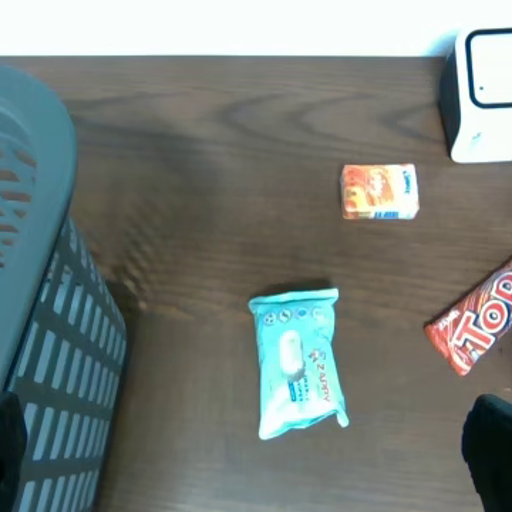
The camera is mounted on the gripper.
[INFO] measured fingertip distance to the wipes pack: 314 millimetres
